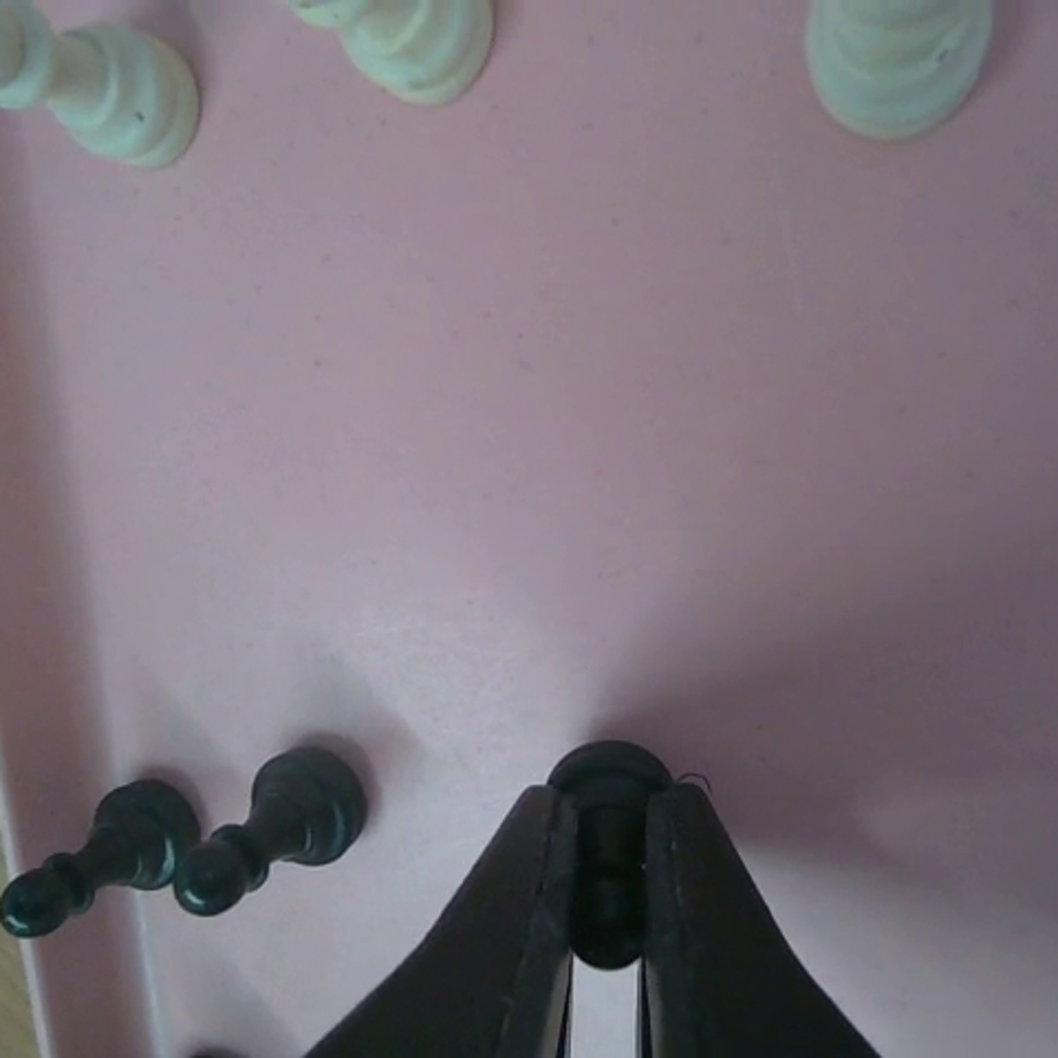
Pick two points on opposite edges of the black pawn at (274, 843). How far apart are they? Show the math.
True size ≈ 2.3 cm
Edges: (215, 914), (343, 762)
Size in pixels = sqrt((343 - 215)^2 + (914 - 762)^2) = 199 px
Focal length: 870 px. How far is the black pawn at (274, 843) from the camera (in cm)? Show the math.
Depth = focal length * true size / size in pixels = 870 * 2.3 / 199 = 10.1 cm
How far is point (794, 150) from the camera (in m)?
0.085
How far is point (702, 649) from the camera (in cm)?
9.6
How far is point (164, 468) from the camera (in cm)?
11.5
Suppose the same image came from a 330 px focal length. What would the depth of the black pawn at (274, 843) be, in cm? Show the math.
Depth = focal length * true size / size in pixels = 330 * 2.3 / 199 = 3.8 cm
